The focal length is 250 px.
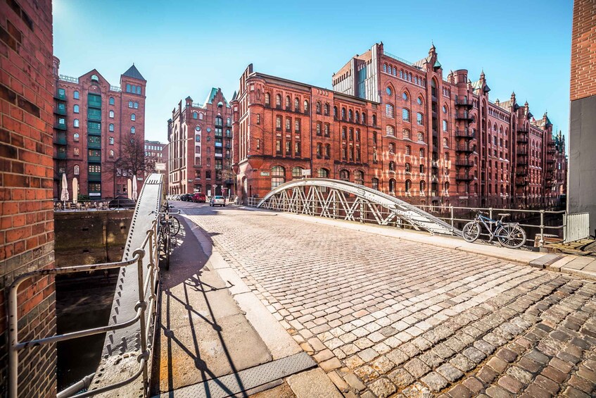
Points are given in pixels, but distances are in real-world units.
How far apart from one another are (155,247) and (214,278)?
4.58 feet

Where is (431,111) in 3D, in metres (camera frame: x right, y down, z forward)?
(21.07, -13.75, 39.69)

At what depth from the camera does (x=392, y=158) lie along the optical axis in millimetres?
36938

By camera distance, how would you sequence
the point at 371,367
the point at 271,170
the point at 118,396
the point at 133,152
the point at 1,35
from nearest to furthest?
the point at 1,35, the point at 118,396, the point at 371,367, the point at 271,170, the point at 133,152

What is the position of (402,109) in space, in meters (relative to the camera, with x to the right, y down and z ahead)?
(15.64, -13.42, 37.81)

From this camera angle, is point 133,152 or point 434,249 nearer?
point 434,249

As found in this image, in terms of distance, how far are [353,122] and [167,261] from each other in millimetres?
33041

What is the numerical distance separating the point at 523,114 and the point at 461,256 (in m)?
67.6

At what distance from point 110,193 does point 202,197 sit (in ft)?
55.8

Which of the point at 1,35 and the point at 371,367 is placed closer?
the point at 1,35

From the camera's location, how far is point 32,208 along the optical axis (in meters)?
1.77

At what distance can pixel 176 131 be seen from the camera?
63.8 meters

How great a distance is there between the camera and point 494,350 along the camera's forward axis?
2785 millimetres

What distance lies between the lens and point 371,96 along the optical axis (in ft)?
121

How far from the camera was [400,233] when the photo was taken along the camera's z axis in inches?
406

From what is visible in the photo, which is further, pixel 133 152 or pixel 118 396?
pixel 133 152

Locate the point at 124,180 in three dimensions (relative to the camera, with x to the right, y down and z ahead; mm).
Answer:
(-30931, -3269, 45000)

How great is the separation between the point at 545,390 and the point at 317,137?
1243 inches

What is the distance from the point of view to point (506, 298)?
4.16 metres

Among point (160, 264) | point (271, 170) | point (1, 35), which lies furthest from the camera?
point (271, 170)

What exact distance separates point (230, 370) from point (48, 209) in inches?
84.6

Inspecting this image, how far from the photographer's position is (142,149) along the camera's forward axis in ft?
135

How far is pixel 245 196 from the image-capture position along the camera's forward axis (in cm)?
3138
